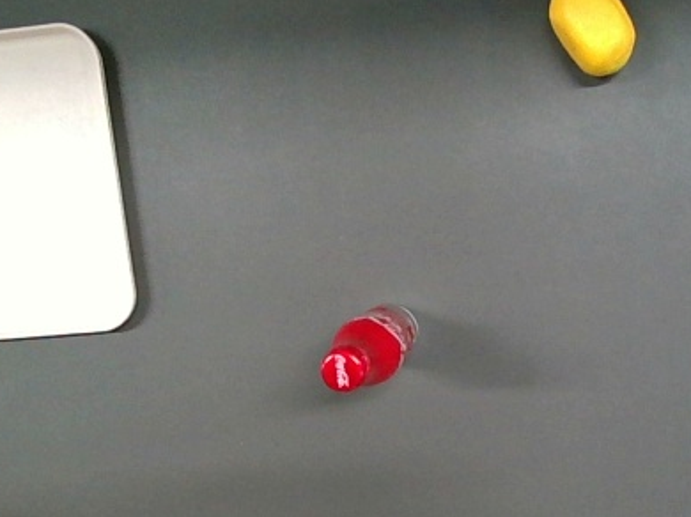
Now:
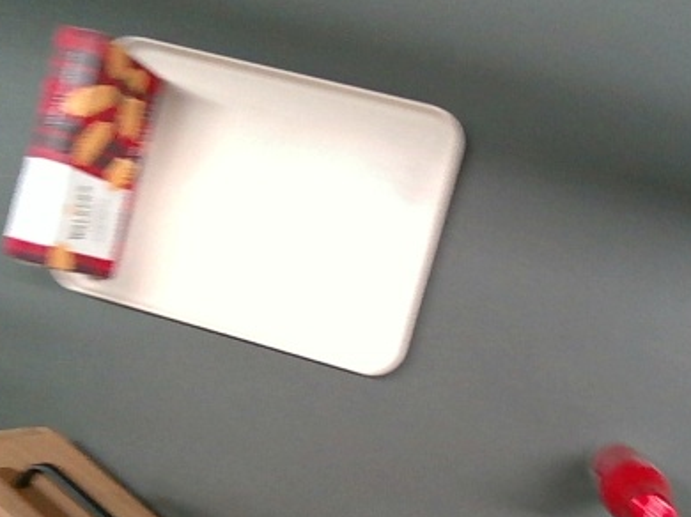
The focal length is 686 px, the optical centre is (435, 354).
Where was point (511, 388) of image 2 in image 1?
[256, 289]
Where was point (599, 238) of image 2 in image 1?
[281, 99]
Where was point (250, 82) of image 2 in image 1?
out of view
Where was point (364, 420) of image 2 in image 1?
[131, 375]
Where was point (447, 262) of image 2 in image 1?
[143, 185]
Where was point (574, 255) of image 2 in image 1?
[264, 128]
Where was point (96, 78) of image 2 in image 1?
out of view
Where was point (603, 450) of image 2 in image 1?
[368, 317]
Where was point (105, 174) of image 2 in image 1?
out of view
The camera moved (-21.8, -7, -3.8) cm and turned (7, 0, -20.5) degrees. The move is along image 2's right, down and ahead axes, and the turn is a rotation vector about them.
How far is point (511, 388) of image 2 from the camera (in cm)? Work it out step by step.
In image 1: (256, 289)
Lens distortion: small
With the camera's turn undone = (256, 289) rotated by (-7, 0, 20.5) degrees = (277, 313)
Disparity in x = 277 - 511 = -234 px
Pixels from centre = 277 - 435 = -158 px
Depth = (focal length * move right - pixels from centre * move ahead) / disparity = (686 * (-21.8) - (-158) * (-3.8)) / (-234) = (-14954.8 - 600.4) / (-234) = -15555.2 / (-234) = 66.5 cm
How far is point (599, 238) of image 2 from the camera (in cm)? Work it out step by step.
In image 1: (281, 99)
Lens distortion: small
With the camera's turn undone = (281, 99) rotated by (-7, 0, 20.5) degrees = (368, 153)
Disparity in x = 368 - 599 = -231 px
Pixels from centre = 368 - 435 = -67 px
Depth = (focal length * move right - pixels from centre * move ahead) / disparity = (686 * (-21.8) - (-67) * (-3.8)) / (-231) = (-14954.8 - 254.6) / (-231) = -15209.4 / (-231) = 65.8 cm
